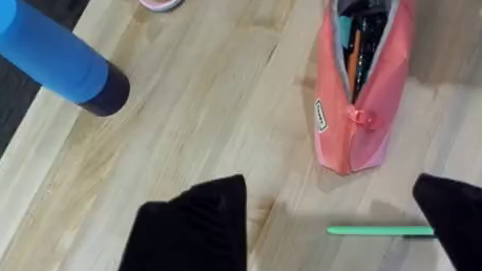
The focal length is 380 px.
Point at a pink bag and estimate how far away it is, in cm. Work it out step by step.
Pixel: (353, 124)
Opposite edges: (318, 70), (406, 76)
Size in the image = sqrt((406 - 318)**2 + (76 - 70)**2) = 88 px
Actual size ~ 9.5 cm
Distance from the camera = focal length * actual size / size in the image = 380 * 9.5 / 88 = 41.0 cm
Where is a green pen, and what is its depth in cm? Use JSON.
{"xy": [420, 231], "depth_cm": 42.2}
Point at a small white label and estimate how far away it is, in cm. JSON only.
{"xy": [322, 126], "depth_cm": 43.1}
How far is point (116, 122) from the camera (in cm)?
54.9
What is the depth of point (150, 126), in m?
0.54
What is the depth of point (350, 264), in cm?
43.8
